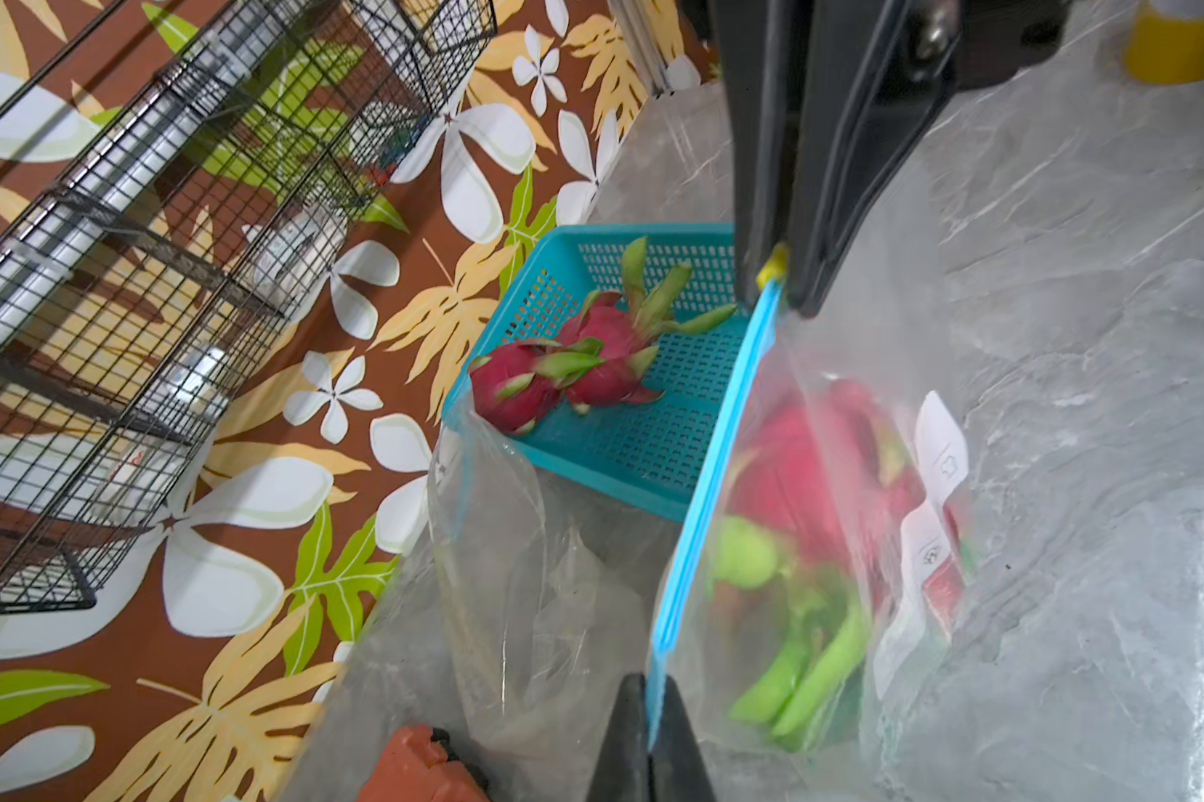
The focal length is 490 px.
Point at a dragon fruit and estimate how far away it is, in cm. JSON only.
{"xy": [519, 376], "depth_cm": 45.5}
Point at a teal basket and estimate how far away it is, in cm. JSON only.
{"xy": [631, 452], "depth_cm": 52.3}
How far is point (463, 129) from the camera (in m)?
0.619
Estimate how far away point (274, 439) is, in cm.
51.2
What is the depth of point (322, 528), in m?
0.565
